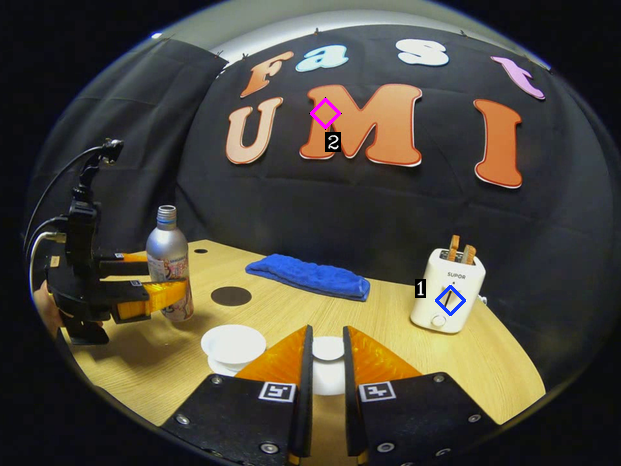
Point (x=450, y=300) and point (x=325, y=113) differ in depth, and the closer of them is point (x=450, y=300).
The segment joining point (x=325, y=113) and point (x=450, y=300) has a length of 0.682 m.
